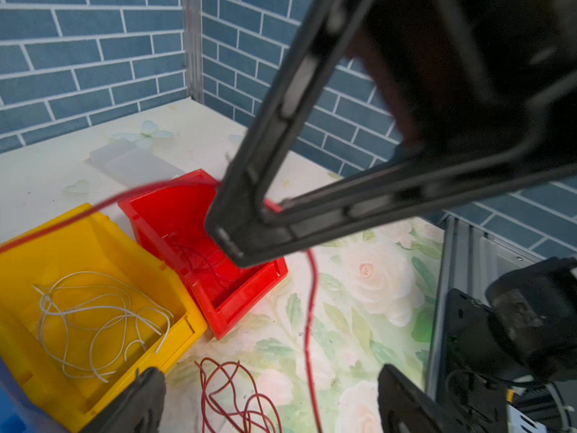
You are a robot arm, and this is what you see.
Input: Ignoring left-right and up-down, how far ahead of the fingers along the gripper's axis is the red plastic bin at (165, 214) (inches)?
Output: 9in
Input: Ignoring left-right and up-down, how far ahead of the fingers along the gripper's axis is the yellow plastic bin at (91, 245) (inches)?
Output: 7in
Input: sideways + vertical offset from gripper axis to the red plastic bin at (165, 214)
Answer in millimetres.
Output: 139mm to the left; 39mm down
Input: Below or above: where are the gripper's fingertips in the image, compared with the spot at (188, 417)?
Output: above
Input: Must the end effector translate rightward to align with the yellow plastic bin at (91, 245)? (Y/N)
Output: N
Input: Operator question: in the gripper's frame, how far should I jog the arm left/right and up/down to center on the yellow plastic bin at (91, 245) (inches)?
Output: 8in to the left; 2in down
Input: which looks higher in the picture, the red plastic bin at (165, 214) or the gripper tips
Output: the red plastic bin at (165, 214)
